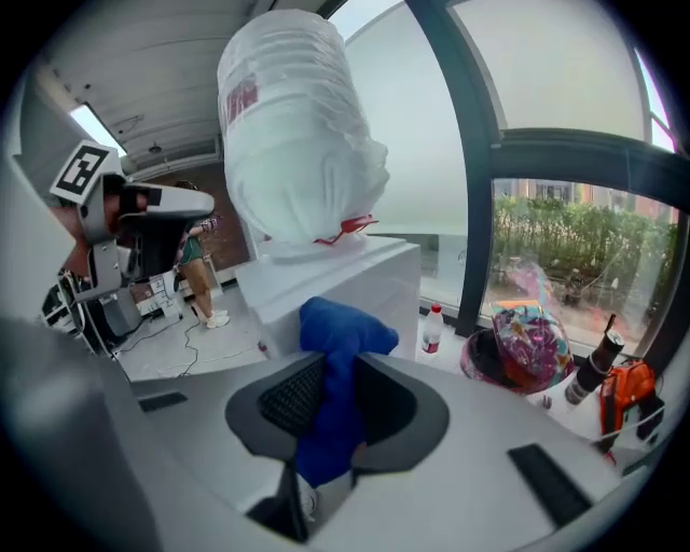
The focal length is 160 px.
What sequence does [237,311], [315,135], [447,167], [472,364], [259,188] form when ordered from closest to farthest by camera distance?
[315,135], [259,188], [472,364], [447,167], [237,311]

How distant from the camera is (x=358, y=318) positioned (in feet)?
0.364

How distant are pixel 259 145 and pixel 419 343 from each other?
0.739 meters

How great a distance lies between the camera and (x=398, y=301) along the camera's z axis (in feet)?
0.853

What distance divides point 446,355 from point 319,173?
69.7 cm

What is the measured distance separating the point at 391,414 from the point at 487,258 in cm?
60.0

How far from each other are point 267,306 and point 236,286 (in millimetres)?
3363

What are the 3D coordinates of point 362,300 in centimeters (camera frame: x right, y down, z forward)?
(2.3, 3.2, 20.0)

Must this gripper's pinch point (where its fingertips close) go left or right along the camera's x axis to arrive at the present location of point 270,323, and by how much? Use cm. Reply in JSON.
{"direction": "left", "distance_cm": 5.7}

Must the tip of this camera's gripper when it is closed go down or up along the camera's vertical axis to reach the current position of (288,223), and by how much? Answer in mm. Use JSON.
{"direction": "up", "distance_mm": 125}

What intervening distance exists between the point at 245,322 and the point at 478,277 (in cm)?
214.9

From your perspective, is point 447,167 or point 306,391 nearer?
point 306,391

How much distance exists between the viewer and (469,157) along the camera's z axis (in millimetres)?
366

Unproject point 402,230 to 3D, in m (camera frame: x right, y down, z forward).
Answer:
(0.297, -0.227, 0.792)

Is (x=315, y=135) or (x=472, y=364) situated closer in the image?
(x=315, y=135)

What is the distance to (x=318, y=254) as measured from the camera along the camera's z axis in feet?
0.770

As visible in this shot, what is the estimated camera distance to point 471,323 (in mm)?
545

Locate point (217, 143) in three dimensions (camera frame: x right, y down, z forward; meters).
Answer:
(-2.374, -2.437, 2.075)

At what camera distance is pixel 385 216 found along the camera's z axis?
843 mm

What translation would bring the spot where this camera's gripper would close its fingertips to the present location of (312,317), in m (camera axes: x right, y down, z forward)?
(-0.016, -0.022, 0.008)

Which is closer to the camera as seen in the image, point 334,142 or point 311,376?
point 311,376

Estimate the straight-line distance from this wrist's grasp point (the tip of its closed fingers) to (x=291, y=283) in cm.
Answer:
10.3

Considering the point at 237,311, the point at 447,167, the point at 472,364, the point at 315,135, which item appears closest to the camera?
the point at 315,135

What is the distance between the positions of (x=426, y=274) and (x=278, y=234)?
1179 mm

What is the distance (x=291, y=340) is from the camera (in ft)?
0.486

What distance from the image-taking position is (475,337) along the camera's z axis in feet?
1.480

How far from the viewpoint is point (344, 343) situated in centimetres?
9.9
